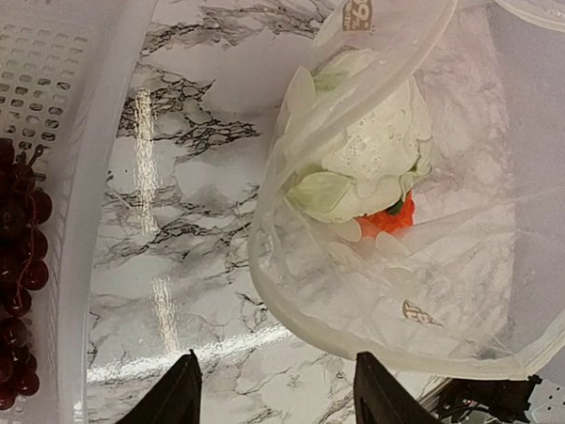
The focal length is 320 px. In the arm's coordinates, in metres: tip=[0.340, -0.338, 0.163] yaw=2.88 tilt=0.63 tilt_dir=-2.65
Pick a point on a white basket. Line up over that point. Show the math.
White basket: pixel (55, 38)
Where the gripper would land: (180, 273)
Gap right in the image ≈ -0.104 m
Gap up in the image ≈ 0.181 m
Image right, in the arm's axes = (cos(yaw), sin(yaw)) = (cos(2.88), sin(2.88)) = (-0.966, 0.259)
Image up, in the arm's axes = (-sin(yaw), cos(yaw)) = (-0.259, -0.966)
Move = gap right × image right + gap up × image up = -0.104 × (-0.966, 0.259) + 0.181 × (-0.259, -0.966) = (0.054, -0.202) m
New position = tip + move = (0.340, -0.338) + (0.054, -0.202) = (0.394, -0.540) m
Length of the move = √(0.054² + (-0.202)²) = 0.209 m
Lined up to begin with (within 0.02 m)? 0.209 ≥ 0.02, so no
